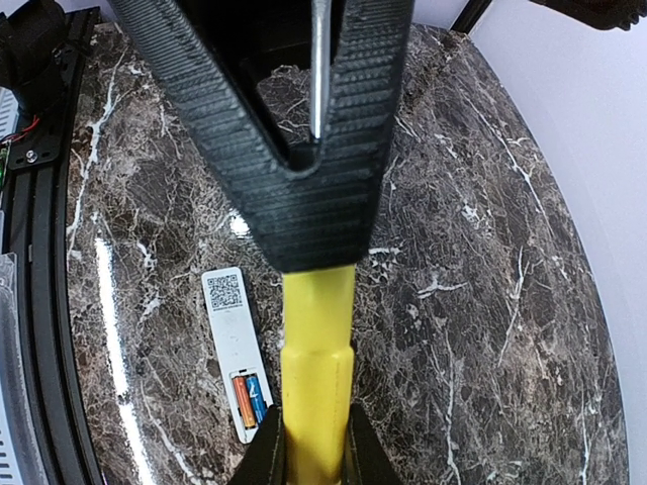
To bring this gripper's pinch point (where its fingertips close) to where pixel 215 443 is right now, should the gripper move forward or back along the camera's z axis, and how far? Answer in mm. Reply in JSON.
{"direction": "forward", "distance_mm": 161}

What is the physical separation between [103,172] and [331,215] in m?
0.350

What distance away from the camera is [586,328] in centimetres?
40.4

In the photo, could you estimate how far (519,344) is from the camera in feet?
1.192

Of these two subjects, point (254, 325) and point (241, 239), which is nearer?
point (254, 325)

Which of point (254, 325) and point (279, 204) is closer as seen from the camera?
point (279, 204)

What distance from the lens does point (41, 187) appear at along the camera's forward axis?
0.936ft

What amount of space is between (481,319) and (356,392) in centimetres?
17.2

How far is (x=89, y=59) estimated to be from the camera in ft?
1.162

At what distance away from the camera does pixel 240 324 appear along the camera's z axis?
0.277 meters

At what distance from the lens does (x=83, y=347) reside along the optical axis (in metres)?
0.252

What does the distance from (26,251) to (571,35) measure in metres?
0.832

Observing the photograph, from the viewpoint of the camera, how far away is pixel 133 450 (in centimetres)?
23.3

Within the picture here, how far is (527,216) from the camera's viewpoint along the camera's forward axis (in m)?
0.439

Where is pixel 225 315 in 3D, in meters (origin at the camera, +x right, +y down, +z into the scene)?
(-0.073, 0.060, 0.277)

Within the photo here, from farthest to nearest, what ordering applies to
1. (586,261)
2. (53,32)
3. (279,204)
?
(586,261) > (53,32) > (279,204)

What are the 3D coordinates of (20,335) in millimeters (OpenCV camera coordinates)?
(-272, 86, 234)

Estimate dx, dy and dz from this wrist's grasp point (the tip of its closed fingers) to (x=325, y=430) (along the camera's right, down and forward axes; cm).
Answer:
(0.2, -0.6, -1.6)

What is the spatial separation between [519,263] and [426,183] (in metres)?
0.167

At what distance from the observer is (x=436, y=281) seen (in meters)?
0.362

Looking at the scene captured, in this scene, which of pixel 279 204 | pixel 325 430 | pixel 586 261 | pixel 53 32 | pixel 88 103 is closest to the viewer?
pixel 279 204

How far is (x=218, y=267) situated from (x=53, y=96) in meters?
0.288

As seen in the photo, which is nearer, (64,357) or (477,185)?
(64,357)

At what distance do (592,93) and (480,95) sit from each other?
0.206 m

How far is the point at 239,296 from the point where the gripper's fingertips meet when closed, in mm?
202

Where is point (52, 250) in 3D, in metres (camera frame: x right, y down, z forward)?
(-0.255, 0.006, 0.271)

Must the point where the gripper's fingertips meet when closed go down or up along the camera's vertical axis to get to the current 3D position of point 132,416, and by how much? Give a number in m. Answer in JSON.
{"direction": "down", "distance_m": 0.097}
